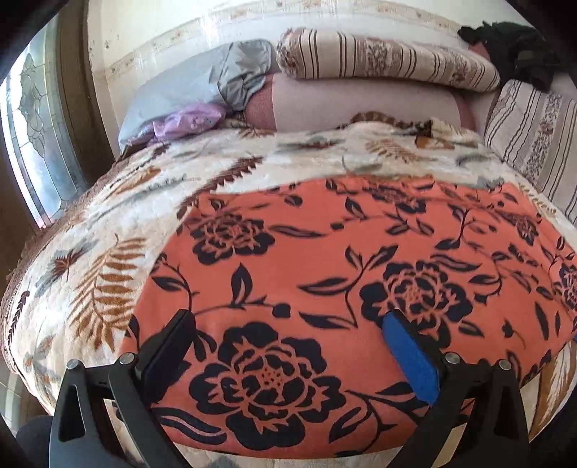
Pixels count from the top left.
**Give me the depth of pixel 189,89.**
545 millimetres

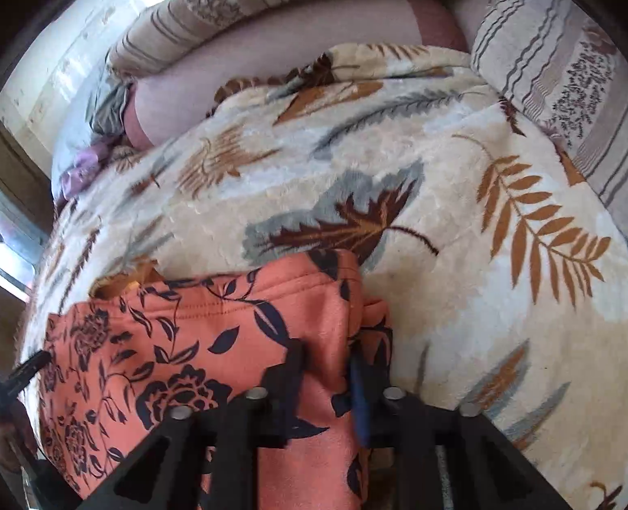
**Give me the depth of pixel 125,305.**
176 millimetres

